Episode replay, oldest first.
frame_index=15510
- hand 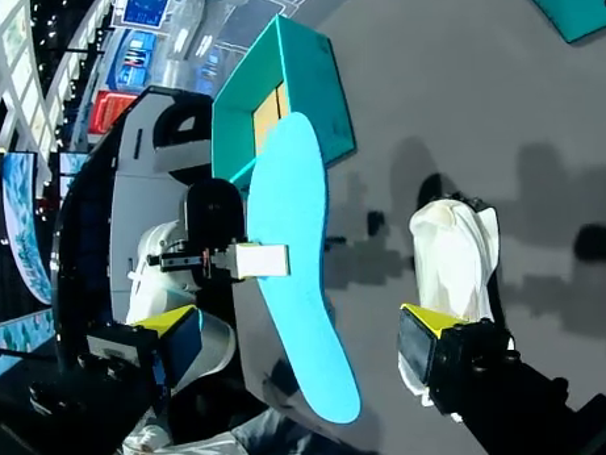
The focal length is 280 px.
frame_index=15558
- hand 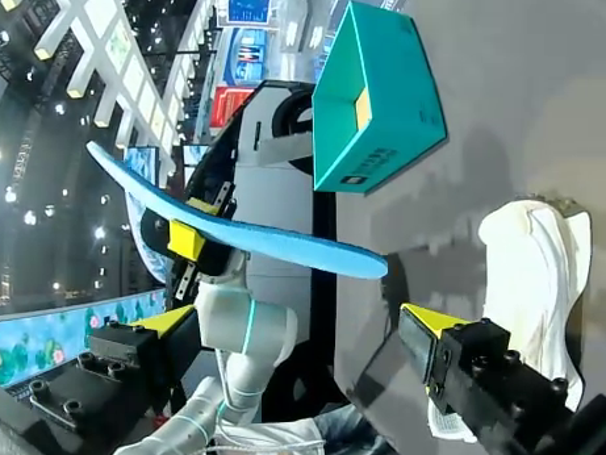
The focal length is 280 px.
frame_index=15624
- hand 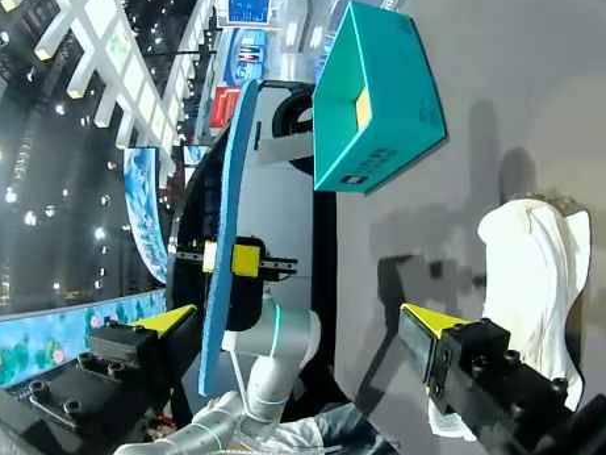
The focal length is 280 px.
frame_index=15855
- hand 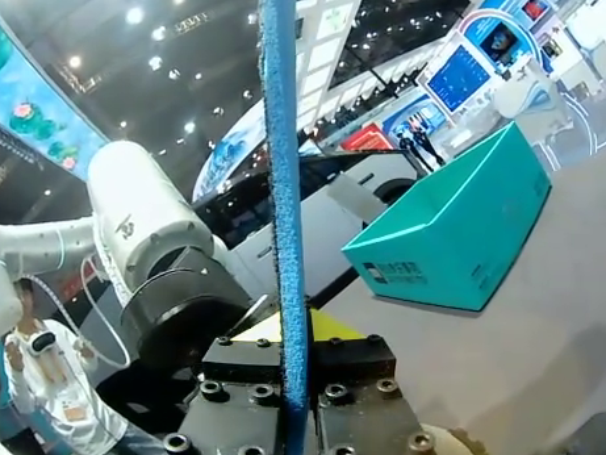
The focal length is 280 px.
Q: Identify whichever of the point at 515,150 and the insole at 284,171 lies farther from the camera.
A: The point at 515,150.
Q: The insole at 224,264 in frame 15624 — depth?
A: 18.2 centimeters.
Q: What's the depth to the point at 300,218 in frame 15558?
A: 268.7 centimeters.
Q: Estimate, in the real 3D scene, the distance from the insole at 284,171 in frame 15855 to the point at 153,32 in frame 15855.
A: 572.3 centimeters.
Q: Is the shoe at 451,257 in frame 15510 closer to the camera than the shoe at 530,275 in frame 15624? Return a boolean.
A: False
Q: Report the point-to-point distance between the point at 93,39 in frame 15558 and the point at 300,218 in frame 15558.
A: 583.3 centimeters.
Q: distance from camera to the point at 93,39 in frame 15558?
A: 355.3 centimeters.
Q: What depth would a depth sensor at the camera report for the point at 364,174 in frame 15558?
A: 58.1 centimeters.
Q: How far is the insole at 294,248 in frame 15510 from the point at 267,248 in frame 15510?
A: 2.0 centimeters.
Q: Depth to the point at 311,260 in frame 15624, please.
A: 267.5 centimeters.
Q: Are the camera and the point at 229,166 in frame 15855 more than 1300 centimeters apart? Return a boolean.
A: False
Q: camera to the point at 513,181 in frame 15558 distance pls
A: 26.4 centimeters.
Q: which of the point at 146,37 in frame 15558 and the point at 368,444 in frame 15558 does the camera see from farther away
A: The point at 146,37 in frame 15558.
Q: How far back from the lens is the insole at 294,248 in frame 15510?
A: 19.5 centimeters.
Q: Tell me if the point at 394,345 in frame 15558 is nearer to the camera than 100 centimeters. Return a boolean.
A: True
